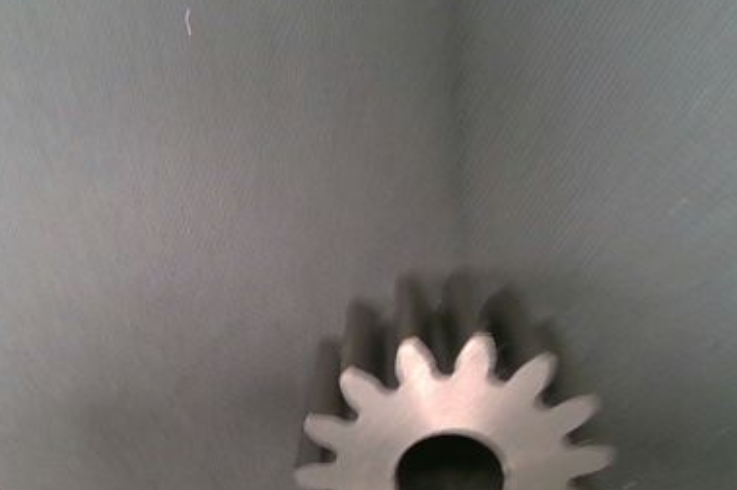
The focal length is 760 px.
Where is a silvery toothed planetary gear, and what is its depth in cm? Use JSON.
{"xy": [389, 483], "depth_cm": 9.9}
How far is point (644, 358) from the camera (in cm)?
11.5
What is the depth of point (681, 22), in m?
0.094
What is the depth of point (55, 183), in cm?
10.9
